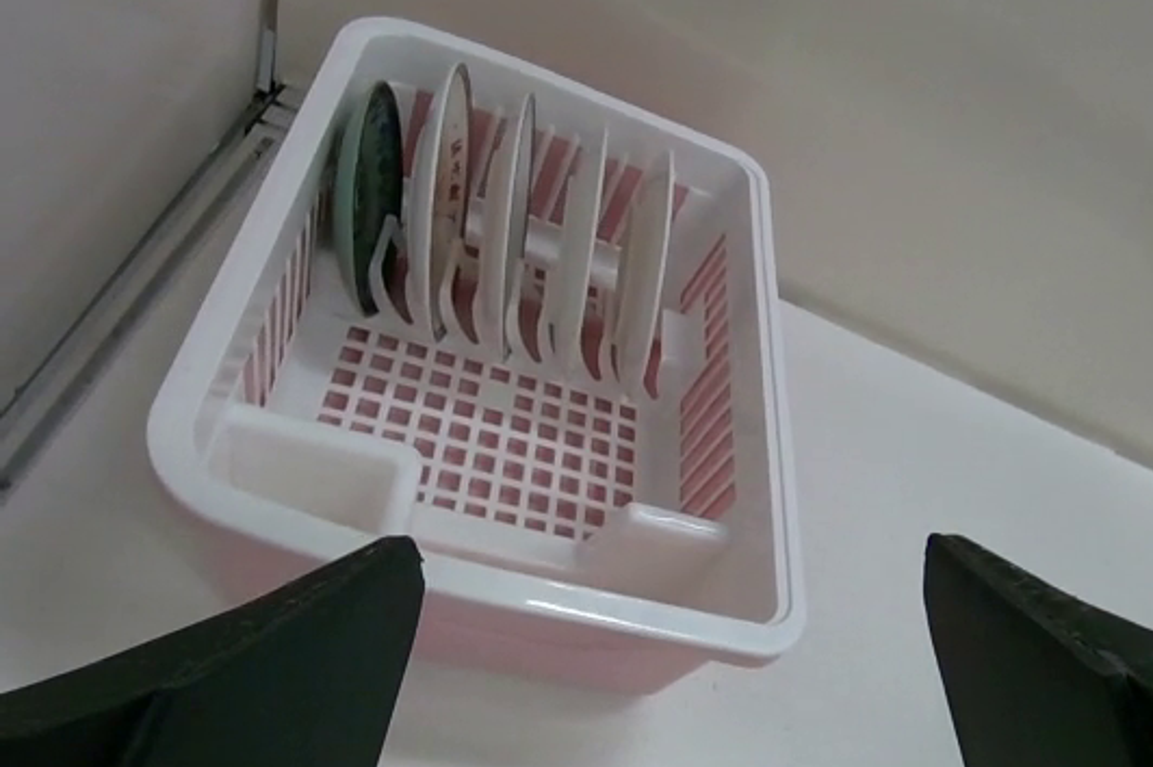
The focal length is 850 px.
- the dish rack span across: 308 mm
